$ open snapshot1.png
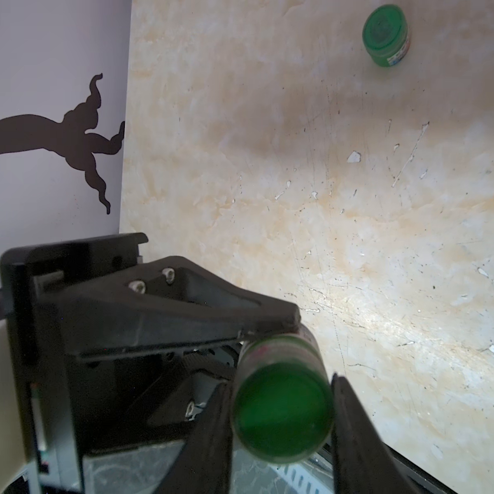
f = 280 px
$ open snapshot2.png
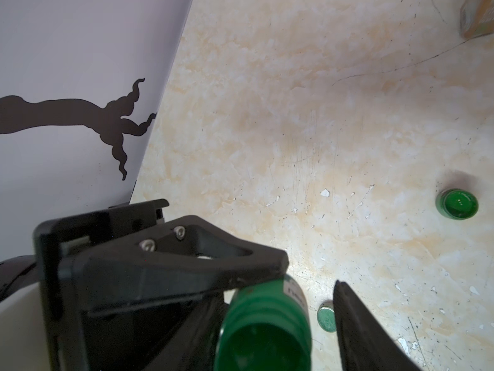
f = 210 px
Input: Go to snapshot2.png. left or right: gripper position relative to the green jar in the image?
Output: left
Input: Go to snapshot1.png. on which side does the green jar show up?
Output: right
